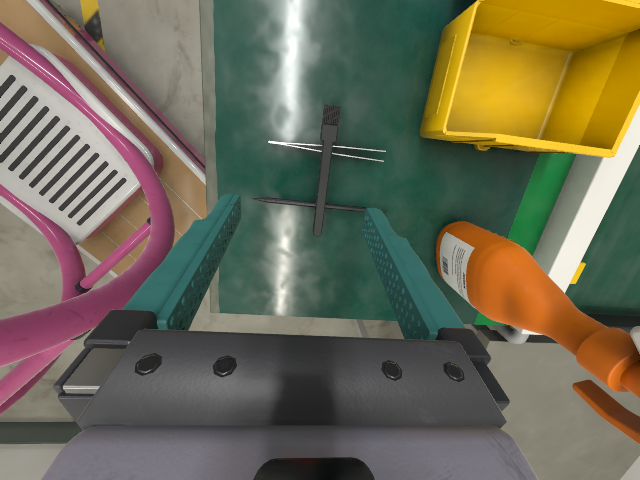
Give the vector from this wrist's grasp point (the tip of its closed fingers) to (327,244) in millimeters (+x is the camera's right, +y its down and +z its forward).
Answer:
(20, 23, 131)

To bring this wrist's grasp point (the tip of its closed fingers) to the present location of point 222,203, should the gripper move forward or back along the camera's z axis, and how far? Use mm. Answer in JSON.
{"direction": "back", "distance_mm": 24}

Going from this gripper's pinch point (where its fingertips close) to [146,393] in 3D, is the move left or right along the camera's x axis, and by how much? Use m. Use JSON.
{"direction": "left", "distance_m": 0.022}

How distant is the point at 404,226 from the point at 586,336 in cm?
17.2

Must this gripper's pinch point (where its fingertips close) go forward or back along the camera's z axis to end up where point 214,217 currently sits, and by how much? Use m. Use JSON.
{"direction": "back", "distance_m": 0.040}

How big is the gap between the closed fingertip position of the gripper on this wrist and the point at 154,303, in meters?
0.105

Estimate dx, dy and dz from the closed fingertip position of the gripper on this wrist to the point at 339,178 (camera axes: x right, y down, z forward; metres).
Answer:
(0.032, -0.049, 0.106)

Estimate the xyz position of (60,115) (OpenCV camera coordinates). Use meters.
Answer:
(-0.656, -0.315, 0.636)

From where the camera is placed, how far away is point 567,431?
0.468 meters

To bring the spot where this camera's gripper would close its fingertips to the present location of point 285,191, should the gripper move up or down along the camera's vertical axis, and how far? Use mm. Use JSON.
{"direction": "up", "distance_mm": 35}

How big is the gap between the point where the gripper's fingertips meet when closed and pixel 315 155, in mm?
119

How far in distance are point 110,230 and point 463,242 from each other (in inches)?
39.55

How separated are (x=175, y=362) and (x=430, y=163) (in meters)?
0.290

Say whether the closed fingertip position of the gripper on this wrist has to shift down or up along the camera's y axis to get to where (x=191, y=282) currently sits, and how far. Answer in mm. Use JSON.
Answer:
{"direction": "down", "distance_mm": 33}

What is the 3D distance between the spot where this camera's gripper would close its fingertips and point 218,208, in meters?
0.054

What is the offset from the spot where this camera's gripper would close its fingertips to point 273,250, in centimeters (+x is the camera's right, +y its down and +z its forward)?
(-4.4, 3.0, 12.8)

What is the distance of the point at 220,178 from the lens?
0.862 feet

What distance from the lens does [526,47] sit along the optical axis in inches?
9.51

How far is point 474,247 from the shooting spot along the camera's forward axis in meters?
0.243

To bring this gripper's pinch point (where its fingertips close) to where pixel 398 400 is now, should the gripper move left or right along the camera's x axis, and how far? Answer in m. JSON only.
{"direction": "right", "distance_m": 0.027}
